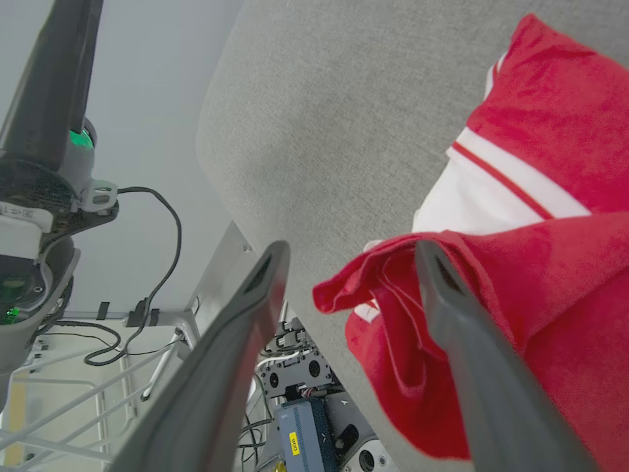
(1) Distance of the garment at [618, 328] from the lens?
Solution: 4.0 inches.
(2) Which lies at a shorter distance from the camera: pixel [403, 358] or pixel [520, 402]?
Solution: Pixel [520, 402].
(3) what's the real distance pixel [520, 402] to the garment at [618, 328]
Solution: 3.4 inches.
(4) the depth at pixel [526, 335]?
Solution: 4.4 inches.
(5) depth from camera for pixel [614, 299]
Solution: 4.0 inches.
